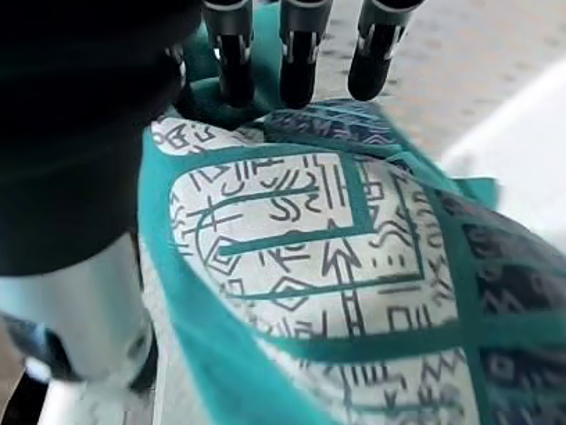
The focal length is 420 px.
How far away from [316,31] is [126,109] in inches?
4.54

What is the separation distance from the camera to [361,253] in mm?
116

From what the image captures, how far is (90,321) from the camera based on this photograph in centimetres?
8.0

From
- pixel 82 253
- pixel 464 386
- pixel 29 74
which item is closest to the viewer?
pixel 29 74

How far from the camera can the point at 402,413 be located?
0.111 meters

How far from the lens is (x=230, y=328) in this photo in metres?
0.127

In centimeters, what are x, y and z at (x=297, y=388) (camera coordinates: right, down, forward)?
(0.4, 4.7, 11.7)

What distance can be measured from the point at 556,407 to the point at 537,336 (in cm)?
1.7

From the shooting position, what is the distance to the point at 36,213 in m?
0.062

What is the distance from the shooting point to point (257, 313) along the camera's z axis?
0.383ft

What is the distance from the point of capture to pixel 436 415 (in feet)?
0.359

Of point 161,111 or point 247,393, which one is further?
point 247,393

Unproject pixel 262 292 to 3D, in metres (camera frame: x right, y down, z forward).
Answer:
(-0.006, 0.022, 0.117)

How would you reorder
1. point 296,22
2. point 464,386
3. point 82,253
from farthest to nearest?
point 296,22
point 464,386
point 82,253

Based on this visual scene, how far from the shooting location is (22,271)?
0.223 feet

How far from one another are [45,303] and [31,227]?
0.70 inches

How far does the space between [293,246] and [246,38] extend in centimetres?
8.3

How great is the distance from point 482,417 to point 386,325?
1.20 inches

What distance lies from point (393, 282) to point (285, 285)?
0.029 metres

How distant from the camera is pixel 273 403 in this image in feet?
0.418

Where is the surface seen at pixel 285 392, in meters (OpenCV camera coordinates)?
(0.000, 0.052, 0.126)

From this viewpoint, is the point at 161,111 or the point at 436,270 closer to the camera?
the point at 161,111

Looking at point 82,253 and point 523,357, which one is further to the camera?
point 523,357
